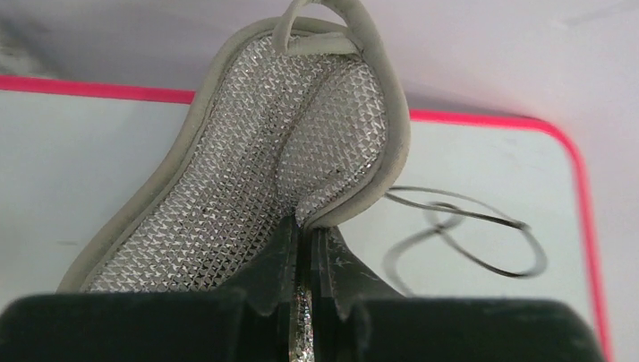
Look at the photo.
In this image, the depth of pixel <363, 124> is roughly 13 cm.
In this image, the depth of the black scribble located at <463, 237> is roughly 18 cm.
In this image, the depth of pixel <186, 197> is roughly 15 cm.
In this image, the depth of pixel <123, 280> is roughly 14 cm.
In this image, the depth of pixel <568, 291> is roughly 19 cm.
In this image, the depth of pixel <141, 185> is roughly 15 cm.
